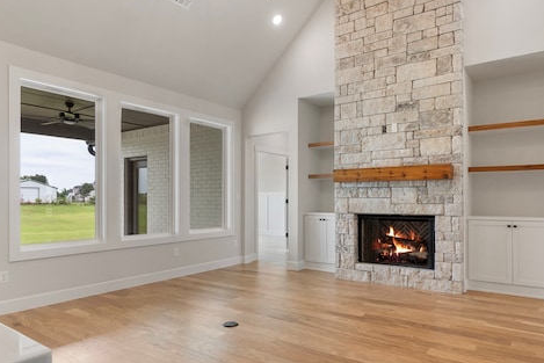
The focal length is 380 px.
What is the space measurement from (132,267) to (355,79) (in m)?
3.95

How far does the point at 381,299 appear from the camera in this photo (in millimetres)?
4075

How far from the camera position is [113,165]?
16.1 feet

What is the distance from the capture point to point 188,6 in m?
4.80

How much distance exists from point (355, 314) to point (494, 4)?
153 inches

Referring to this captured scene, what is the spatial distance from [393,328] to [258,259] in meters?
4.00

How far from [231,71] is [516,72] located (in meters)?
3.98

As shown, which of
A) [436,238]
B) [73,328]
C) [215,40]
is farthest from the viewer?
[215,40]

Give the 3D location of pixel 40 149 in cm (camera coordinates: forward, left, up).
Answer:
(446, 258, 35)

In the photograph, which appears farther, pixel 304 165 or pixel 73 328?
pixel 304 165

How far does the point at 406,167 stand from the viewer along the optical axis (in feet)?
15.1

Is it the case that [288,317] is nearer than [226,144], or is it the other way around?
[288,317]

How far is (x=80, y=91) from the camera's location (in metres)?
4.69

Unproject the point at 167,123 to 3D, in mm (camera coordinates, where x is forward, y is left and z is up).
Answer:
(5815, 1538, 853)

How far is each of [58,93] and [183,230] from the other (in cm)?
236

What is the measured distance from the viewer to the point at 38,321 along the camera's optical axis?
3.60 metres

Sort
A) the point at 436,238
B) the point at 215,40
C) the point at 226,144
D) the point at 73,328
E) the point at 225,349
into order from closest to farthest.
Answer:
the point at 225,349 < the point at 73,328 < the point at 436,238 < the point at 215,40 < the point at 226,144

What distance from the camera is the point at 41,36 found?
13.9ft

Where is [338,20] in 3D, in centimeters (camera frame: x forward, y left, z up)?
(553, -98, 233)

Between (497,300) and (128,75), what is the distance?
5.25 meters

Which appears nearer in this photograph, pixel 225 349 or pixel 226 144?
pixel 225 349

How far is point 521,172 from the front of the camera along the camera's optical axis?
15.0 feet

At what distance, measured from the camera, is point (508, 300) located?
3903 millimetres
